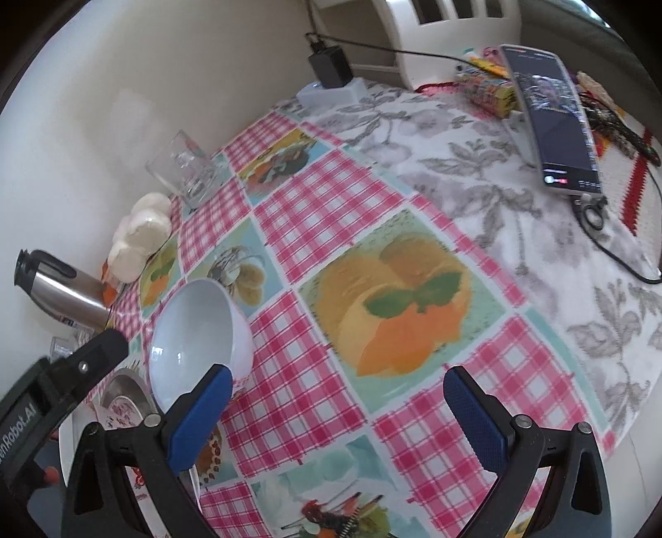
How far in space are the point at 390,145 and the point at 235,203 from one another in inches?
7.80

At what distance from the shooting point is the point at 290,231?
0.238m

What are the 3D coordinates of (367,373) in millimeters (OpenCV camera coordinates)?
(21, 54, 163)

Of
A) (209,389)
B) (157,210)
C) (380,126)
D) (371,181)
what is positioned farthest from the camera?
(157,210)

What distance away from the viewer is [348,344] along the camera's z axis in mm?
175

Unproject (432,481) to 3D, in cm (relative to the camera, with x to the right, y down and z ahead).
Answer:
(5.9, 11.7, 11.6)

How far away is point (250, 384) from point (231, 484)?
0.099 meters

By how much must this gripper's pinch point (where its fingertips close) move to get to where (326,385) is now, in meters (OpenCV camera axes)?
(-0.007, 0.029, 0.041)

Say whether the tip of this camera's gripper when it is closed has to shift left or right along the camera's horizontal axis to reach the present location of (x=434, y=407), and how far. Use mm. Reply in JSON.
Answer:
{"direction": "right", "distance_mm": 60}

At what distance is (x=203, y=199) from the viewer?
13.41 inches

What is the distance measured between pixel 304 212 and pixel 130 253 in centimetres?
31.9

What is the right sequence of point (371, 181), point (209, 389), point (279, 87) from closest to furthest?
point (209, 389), point (371, 181), point (279, 87)

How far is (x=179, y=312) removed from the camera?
195 mm

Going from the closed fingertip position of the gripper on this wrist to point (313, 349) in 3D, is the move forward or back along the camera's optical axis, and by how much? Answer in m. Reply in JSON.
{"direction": "forward", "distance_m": 0.055}

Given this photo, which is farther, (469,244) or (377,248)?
(377,248)

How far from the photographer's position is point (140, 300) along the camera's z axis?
321mm

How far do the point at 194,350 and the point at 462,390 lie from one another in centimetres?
20.4

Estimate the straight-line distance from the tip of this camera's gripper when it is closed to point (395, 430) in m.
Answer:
0.064

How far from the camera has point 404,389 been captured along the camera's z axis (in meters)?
0.149

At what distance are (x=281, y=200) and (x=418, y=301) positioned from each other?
18.3cm

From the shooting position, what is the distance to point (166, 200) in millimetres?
359

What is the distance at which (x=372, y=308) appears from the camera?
17.8cm

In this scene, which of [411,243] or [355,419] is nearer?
[355,419]

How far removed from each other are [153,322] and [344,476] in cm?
30.9

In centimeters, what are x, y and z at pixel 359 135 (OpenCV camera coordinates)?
(2.9, -18.9, 26.4)

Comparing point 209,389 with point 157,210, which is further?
point 157,210

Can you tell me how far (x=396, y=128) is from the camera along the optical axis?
246 millimetres
